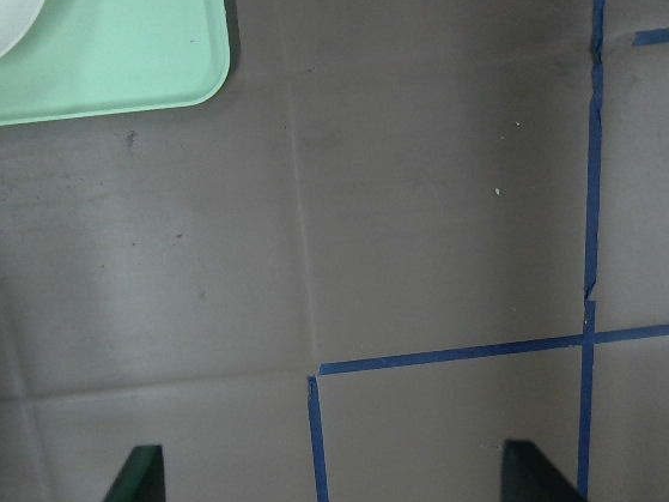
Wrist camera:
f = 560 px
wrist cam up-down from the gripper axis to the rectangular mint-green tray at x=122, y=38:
0.19 metres up
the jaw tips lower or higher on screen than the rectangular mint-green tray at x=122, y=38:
lower
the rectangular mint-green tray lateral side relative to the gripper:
left
